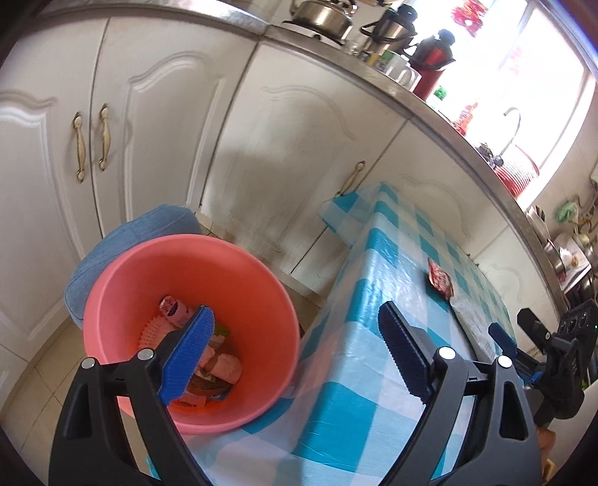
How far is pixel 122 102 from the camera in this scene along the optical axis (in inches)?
9.80

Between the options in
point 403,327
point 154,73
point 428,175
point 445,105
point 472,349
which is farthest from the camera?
point 445,105

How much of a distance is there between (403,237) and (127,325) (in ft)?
1.377

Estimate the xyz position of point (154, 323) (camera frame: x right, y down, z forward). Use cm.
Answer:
(-22.5, 12.7, 30.0)

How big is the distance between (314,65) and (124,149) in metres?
0.456

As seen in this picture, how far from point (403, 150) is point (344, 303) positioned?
42.1 cm

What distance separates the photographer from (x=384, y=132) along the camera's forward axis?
455mm

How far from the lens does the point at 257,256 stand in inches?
32.82

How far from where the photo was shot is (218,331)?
361 millimetres

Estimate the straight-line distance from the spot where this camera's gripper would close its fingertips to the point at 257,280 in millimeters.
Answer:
155

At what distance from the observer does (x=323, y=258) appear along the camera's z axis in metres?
0.723

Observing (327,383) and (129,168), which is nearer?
(327,383)

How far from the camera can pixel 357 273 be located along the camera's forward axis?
23.9 centimetres

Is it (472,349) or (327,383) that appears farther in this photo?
(472,349)

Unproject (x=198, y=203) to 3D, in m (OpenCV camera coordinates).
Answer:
(-0.362, -0.150, 0.789)

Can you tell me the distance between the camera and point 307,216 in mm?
661

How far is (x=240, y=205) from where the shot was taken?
2.407 ft

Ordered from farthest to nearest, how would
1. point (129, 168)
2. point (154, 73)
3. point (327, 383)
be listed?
point (129, 168) → point (154, 73) → point (327, 383)

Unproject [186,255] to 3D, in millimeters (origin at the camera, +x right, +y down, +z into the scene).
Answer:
(-134, 14, 259)

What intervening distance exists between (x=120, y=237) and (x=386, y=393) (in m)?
0.327

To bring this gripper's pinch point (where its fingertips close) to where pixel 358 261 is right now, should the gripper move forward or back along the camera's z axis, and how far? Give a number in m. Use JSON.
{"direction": "forward", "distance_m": 0.133}

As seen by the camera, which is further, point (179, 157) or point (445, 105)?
point (445, 105)

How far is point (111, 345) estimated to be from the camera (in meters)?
0.154

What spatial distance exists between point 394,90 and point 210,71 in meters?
0.406

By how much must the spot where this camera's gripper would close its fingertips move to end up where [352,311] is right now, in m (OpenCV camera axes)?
(0.048, 0.023, 0.055)

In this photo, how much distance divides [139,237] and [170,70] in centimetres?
32.2

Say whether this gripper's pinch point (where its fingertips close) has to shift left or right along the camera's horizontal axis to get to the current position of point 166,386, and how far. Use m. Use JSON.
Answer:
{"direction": "left", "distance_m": 0.044}
